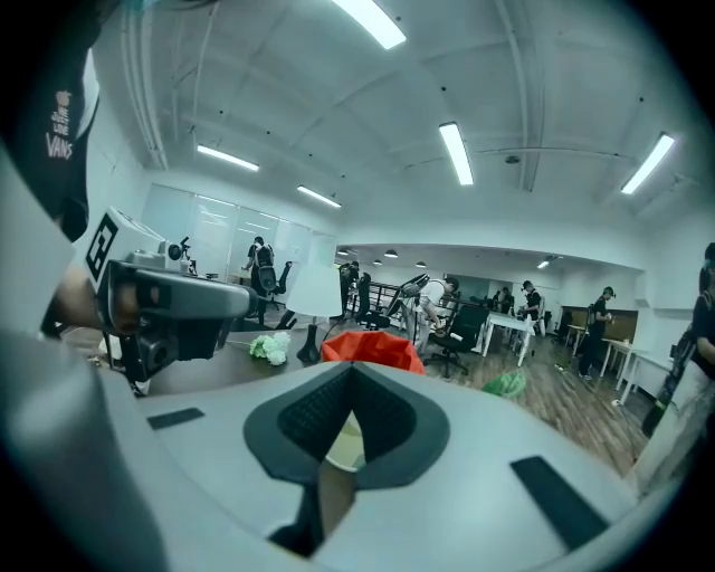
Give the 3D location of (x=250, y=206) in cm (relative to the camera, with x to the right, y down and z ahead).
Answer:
(-267.8, -191.6, 367.9)

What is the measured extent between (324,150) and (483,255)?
5.036m

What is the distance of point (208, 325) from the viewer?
11.2 cm

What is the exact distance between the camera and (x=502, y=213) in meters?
2.604

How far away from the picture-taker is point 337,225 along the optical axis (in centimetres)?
554.6

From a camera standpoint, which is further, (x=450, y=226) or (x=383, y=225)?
(x=383, y=225)

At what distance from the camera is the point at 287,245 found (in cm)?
448.0

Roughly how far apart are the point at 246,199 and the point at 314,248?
2.353m

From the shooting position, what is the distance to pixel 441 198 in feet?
11.417

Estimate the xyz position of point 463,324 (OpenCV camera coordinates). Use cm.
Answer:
(155.2, 62.9, 215.5)

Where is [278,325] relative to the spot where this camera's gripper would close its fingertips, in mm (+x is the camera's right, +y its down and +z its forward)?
(-604, 301, 1136)

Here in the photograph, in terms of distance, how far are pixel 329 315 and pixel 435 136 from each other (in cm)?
338.4

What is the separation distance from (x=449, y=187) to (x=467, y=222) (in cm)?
94.6

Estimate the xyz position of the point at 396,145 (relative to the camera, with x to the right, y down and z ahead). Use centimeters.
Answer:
(77.8, -262.4, 269.5)

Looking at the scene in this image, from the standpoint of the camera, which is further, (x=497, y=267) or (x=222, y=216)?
(x=497, y=267)

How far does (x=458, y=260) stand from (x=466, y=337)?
11.138ft

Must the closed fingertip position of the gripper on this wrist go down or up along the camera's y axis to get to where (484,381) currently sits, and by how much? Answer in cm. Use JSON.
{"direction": "down", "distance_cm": 127.7}

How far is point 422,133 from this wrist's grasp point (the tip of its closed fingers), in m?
3.524

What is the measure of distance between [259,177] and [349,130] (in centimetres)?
269.4

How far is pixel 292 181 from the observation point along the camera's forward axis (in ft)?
14.099

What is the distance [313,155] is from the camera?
3331mm

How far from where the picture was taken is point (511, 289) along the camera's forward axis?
3771 millimetres

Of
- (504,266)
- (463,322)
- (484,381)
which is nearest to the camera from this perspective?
(484,381)

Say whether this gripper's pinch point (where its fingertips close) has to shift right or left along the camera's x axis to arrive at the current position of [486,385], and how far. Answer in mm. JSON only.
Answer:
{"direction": "right", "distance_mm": 273}

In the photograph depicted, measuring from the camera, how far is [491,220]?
277.9 centimetres

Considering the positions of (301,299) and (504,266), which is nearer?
(301,299)

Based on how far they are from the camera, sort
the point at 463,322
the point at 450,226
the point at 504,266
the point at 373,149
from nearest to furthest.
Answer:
the point at 463,322 < the point at 373,149 < the point at 450,226 < the point at 504,266
